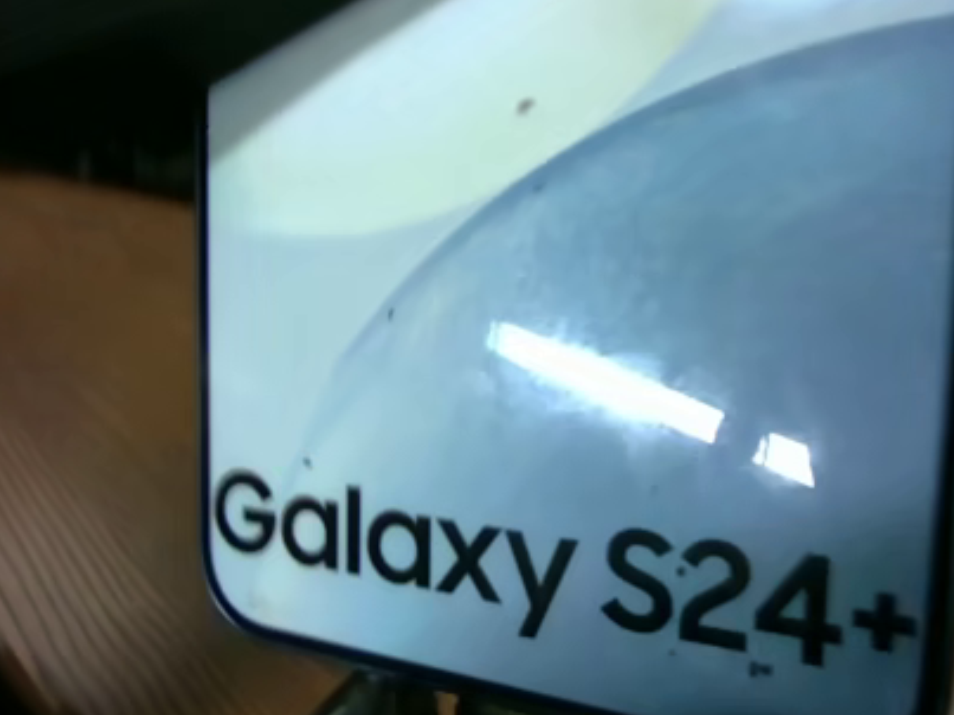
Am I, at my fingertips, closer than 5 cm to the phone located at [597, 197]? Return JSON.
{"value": false}
